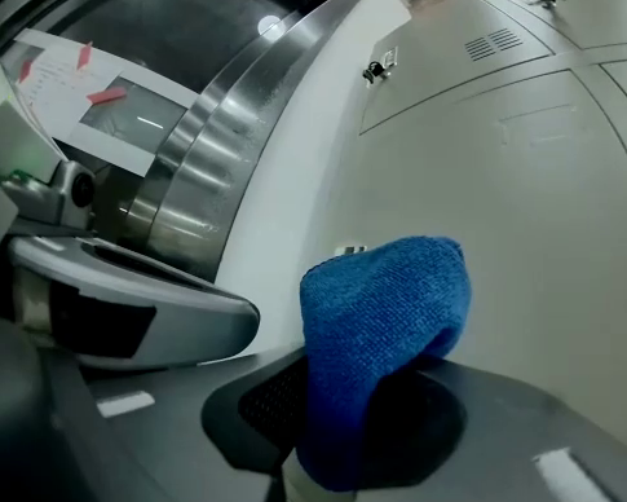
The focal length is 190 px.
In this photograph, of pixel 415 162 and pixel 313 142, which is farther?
pixel 313 142

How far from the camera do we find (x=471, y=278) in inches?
3.71

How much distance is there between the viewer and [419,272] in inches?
2.61

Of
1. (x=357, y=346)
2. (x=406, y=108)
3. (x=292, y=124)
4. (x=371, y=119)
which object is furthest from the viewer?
(x=292, y=124)

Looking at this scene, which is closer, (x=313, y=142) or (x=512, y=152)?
(x=512, y=152)

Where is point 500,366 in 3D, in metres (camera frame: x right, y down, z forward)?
(0.095, 0.062, 0.065)

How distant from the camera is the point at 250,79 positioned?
0.21 m

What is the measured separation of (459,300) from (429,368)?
0.094 ft

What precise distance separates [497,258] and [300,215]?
248 millimetres

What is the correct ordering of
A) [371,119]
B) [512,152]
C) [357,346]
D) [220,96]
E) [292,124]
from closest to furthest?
[357,346] → [512,152] → [371,119] → [292,124] → [220,96]

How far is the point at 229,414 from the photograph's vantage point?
41 mm

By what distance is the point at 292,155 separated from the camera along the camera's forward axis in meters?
0.29

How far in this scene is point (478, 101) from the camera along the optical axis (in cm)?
11.2

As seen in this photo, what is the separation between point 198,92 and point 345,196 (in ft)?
1.54

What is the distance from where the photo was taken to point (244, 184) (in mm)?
213

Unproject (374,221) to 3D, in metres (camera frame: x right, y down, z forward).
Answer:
(0.057, -0.028, 0.178)

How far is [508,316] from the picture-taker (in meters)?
0.07

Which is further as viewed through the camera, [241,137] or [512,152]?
[241,137]

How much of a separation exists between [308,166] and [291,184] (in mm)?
48

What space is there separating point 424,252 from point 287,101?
0.29 m

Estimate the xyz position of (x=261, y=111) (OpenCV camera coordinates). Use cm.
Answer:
(-7.3, -18.1, 22.5)

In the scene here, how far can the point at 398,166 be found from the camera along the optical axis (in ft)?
0.57

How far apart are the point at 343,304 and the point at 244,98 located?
277 mm
